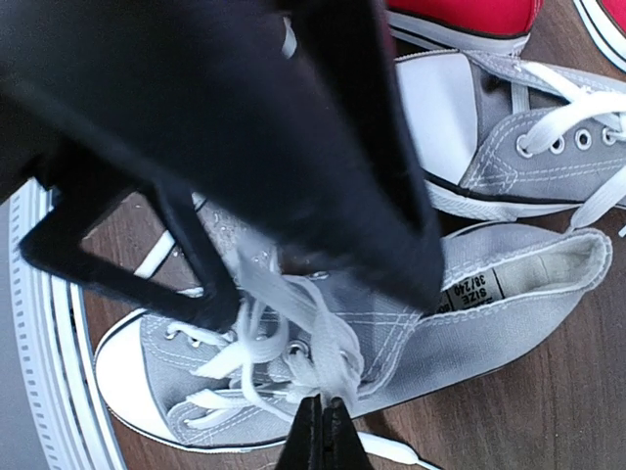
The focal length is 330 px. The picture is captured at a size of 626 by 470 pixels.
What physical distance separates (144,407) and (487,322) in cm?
16.2

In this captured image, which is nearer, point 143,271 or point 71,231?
point 71,231

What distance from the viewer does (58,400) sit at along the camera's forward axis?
20.4cm

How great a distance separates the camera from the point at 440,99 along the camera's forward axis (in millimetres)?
127

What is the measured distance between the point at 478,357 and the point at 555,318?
3.5cm

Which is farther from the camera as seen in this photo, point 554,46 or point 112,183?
point 554,46

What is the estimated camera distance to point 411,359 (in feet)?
0.393

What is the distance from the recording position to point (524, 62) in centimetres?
11.9

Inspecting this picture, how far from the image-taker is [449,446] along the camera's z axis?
0.141 metres

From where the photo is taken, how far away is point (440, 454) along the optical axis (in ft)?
0.465

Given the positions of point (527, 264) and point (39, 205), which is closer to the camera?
point (527, 264)

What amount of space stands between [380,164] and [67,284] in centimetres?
27.4

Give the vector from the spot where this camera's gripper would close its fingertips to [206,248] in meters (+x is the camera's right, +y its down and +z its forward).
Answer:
(-0.038, -0.049, 0.011)

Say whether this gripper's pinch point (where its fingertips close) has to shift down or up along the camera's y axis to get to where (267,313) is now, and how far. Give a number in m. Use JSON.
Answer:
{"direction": "up", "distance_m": 0.027}

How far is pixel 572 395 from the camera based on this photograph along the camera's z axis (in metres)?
0.129

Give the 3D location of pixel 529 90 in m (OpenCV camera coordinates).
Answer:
(0.099, -0.066, 0.124)

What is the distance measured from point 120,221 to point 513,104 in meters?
0.250

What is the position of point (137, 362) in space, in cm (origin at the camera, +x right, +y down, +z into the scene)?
(-8.8, 6.3, 13.7)

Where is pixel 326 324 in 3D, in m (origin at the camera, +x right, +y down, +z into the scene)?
(0.002, 0.026, 0.093)

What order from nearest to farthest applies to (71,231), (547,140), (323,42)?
(323,42), (71,231), (547,140)

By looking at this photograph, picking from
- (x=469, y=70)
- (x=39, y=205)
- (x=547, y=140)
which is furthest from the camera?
(x=39, y=205)

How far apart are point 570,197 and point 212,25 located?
0.152 m

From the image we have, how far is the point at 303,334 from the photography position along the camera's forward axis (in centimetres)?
10.5

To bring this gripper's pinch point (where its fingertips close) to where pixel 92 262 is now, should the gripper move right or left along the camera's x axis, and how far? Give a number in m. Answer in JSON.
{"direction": "left", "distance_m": 0.067}

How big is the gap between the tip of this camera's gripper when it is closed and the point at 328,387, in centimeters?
1.1

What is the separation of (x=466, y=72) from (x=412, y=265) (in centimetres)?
11.8

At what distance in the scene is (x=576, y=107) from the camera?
97 millimetres
